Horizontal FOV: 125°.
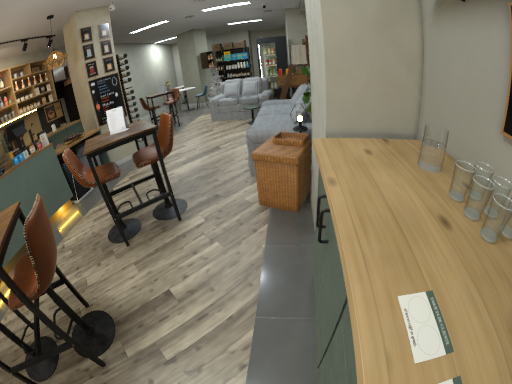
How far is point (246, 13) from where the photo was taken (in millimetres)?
5278

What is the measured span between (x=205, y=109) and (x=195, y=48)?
7.681 ft

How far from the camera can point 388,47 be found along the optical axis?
84.6 centimetres

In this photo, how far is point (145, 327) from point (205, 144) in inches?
125.44

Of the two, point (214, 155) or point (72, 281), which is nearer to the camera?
point (72, 281)

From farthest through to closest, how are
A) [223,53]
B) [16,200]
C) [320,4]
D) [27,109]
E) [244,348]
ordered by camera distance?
[223,53] → [27,109] → [16,200] → [244,348] → [320,4]

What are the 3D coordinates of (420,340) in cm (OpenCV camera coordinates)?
(25.0, 22.5, 24.2)

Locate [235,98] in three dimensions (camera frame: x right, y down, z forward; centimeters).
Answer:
(-45.8, -208.7, 492.7)

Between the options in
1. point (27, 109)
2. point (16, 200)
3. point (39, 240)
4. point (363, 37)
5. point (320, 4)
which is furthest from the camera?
point (27, 109)

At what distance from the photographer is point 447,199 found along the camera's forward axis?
0.519 meters

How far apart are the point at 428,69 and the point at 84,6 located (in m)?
4.277

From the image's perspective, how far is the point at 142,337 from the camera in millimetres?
1094

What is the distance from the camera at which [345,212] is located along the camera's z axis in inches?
21.14

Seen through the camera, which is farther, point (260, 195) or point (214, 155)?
point (214, 155)

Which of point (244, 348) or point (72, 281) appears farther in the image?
point (72, 281)

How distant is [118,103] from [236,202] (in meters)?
2.820

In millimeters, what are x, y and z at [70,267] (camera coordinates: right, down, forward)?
(-1687, 687, 1580)

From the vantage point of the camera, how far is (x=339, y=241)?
477 millimetres

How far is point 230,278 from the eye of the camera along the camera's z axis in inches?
58.24

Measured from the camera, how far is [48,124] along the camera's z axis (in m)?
3.523

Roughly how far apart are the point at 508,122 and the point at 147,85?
9224 mm

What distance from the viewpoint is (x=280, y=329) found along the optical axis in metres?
1.131

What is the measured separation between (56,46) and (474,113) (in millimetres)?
6594
